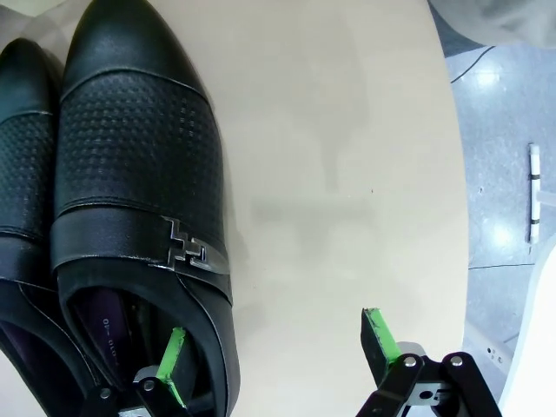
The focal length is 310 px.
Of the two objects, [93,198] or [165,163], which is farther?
[165,163]

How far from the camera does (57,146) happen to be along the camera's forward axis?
13.4 cm

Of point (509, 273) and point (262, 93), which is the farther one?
point (509, 273)

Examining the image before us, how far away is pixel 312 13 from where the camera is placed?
178mm

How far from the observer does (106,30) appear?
0.134 m

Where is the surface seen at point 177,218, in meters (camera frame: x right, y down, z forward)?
(-0.044, 0.001, 0.134)

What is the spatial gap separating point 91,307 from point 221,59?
0.161 m

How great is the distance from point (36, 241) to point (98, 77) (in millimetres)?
88

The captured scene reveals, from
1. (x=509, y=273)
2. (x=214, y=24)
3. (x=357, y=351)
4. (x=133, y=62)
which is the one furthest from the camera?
(x=509, y=273)

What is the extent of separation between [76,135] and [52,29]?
5.01 inches

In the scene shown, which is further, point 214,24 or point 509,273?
point 509,273

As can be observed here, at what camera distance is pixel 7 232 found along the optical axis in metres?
0.116

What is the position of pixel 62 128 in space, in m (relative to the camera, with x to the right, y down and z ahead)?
(-0.111, -0.046, 0.133)

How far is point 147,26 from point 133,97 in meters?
0.046

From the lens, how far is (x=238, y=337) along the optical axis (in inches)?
8.82

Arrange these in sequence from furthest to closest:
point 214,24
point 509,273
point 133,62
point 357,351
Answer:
point 509,273 → point 357,351 → point 214,24 → point 133,62

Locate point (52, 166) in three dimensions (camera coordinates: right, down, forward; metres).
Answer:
(-0.124, -0.028, 0.142)

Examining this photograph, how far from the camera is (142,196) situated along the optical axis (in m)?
0.126

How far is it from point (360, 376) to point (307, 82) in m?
0.235

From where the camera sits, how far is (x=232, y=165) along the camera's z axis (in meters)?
0.197

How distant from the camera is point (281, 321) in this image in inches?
8.79

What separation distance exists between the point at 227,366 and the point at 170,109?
128mm

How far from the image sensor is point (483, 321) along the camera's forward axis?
129.9cm
